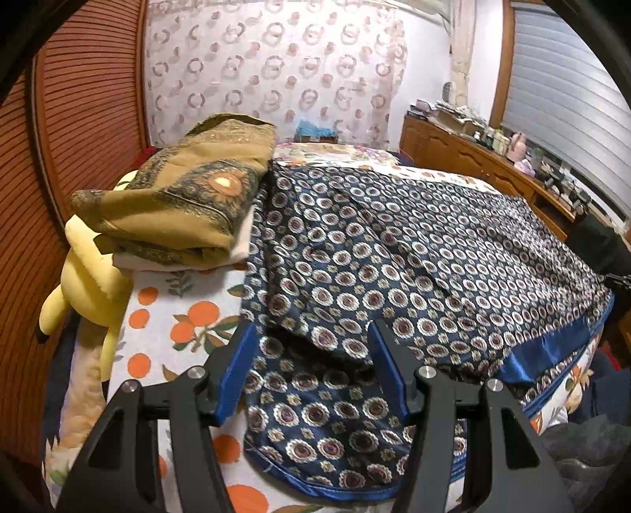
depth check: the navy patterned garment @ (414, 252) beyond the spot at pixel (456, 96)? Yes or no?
No

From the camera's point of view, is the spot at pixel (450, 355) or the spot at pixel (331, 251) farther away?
spot at pixel (331, 251)

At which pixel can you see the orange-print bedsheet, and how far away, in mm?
(185, 327), 151 millimetres

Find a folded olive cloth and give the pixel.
(185, 201)

